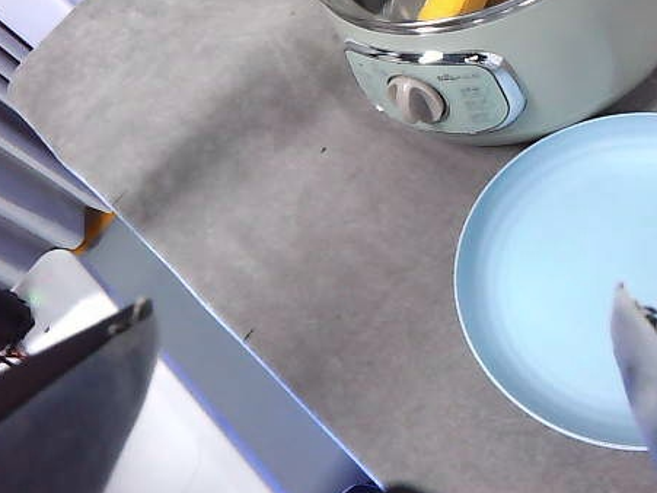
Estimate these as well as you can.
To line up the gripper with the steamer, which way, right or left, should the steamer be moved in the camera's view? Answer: left
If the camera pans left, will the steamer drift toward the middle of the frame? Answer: no
